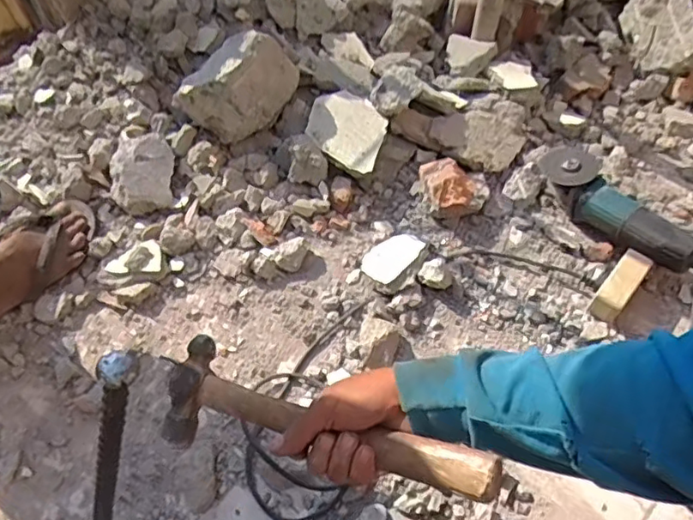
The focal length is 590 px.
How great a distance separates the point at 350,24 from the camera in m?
1.148

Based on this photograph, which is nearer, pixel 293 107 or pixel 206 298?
pixel 206 298

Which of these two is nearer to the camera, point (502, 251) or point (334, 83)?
point (502, 251)

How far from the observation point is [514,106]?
39.65 inches

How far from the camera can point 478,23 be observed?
3.530ft

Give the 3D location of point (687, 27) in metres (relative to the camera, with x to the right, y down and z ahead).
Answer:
(0.626, -0.426, 1.075)

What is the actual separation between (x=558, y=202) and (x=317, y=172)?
0.395 m

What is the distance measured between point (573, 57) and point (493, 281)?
19.77 inches

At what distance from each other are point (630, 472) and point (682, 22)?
1011mm

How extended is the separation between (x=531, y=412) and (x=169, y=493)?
0.518 m

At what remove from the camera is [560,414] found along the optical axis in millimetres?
403

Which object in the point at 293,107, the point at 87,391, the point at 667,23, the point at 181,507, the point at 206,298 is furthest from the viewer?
the point at 667,23

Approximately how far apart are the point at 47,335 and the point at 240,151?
421 millimetres

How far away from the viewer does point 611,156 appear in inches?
40.08

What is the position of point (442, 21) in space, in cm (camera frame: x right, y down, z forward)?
(19.2, -47.8, 117.3)

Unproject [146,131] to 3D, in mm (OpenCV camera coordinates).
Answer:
(-343, -220, 1003)

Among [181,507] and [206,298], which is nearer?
[181,507]

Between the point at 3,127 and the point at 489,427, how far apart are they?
40.50 inches

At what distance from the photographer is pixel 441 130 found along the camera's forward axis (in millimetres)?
985

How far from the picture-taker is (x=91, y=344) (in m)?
0.855

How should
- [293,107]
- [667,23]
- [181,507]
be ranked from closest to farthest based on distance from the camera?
[181,507] → [293,107] → [667,23]

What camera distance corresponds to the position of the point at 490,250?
36.37 inches

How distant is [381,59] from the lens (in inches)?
41.00
